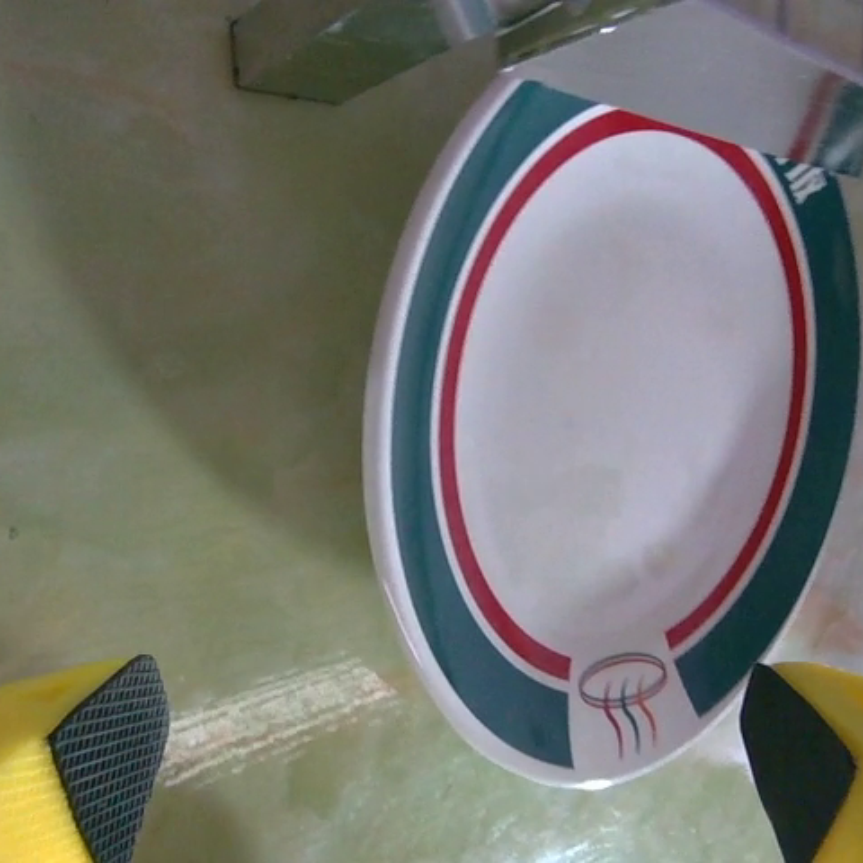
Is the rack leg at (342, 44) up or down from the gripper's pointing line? Up.
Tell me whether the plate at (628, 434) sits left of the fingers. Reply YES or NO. NO.
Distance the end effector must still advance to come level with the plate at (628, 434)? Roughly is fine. 9 centimetres.
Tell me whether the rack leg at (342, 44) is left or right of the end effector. Left.
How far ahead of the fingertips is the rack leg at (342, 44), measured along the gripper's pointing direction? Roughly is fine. 4 centimetres.
